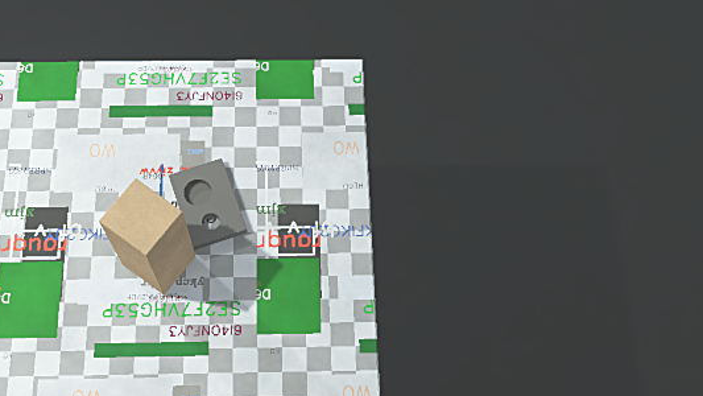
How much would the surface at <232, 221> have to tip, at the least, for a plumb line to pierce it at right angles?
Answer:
approx. 0°
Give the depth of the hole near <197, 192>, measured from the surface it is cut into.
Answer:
approx. 1 cm
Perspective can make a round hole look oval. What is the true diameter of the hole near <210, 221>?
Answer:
approx. 2 cm
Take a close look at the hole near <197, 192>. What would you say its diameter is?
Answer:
approx. 3 cm
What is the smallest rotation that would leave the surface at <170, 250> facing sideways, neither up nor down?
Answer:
approx. 0°
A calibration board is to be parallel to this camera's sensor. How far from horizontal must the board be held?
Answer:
approx. 21°
